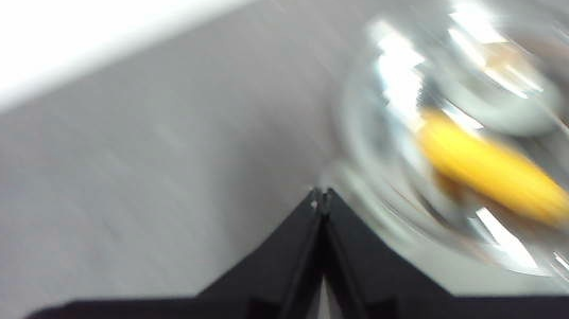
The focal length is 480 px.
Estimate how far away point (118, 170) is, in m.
0.576
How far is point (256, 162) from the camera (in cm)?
55.5
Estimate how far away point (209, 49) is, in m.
0.684
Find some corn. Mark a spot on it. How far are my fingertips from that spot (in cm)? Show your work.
Where the fingertips would meet: pixel (326, 223), depth: about 12.3 cm
Corn: pixel (492, 167), depth: about 42.7 cm
Forward = object depth - fingertip depth = 42.7 - 12.3 = 30.4 cm
Right of the fingertips: about 14.9 cm
Down from the fingertips: about 2.4 cm
Total distance = sqrt(forward^2 + right^2 + down^2) = sqrt(30.4^2 + 14.9^2 + 2.4^2) = 33.9 cm
